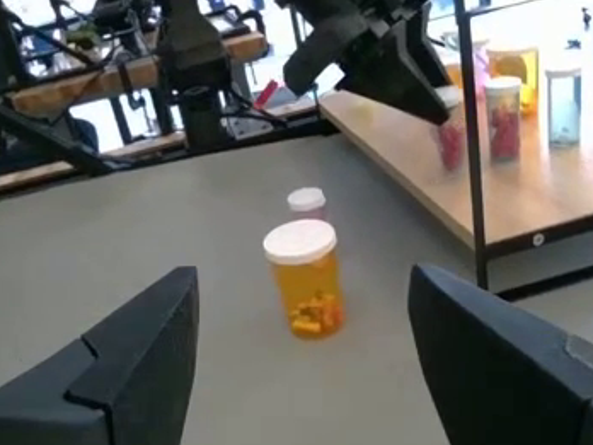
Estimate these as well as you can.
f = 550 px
Comparing the surface at 280,144 with the surface at 316,82, the nearer to the camera is the surface at 316,82.
Between the surface at 50,60 and the surface at 505,190, the one closer to the camera is the surface at 505,190.
The distance from the camera to the surface at 527,331 comes out to 0.080 m.
The depth of the surface at 123,202 is 0.626 m.
